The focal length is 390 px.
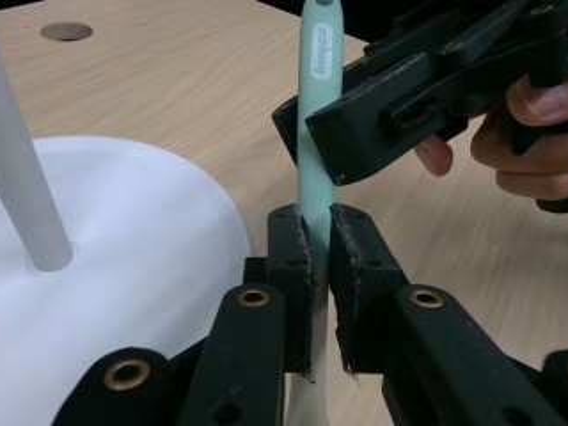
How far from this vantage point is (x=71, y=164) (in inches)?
9.88

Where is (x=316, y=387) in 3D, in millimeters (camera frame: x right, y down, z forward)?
(8, 43, 95)

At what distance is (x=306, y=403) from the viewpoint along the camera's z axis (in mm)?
95

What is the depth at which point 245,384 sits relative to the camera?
0.053 m

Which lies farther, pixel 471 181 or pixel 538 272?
pixel 471 181

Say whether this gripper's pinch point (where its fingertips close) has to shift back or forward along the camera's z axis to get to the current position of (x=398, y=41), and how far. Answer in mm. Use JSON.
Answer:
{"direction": "forward", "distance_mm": 43}

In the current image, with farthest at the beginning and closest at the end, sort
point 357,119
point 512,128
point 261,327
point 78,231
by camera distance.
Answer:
point 78,231
point 512,128
point 357,119
point 261,327

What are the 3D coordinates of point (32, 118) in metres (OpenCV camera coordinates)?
(-0.195, -0.074, 0.296)

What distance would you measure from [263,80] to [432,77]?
29.3 centimetres

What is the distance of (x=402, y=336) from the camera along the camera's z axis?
0.222 ft

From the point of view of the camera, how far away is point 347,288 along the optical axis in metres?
0.083

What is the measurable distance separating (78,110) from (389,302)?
317 mm

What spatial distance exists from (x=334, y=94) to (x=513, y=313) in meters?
0.201

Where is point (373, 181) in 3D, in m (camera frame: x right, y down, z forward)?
(0.070, -0.024, 0.300)

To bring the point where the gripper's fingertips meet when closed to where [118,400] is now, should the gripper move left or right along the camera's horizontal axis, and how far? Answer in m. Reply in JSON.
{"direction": "left", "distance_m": 0.032}

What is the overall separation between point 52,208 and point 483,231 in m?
0.271

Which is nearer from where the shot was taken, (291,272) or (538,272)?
(291,272)

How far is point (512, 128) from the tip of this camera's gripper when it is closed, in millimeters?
99

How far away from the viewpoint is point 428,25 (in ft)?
0.508

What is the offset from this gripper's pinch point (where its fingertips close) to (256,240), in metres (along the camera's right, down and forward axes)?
(-0.026, 0.010, 0.129)

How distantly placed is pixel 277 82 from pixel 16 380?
323 millimetres

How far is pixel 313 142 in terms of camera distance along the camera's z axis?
10.1 cm

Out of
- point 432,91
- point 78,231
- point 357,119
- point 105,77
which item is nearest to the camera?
point 357,119

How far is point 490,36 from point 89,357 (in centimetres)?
19.5

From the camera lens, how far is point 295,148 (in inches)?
4.90

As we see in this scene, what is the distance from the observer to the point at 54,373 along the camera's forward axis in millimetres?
163

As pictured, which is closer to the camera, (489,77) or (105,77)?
(489,77)
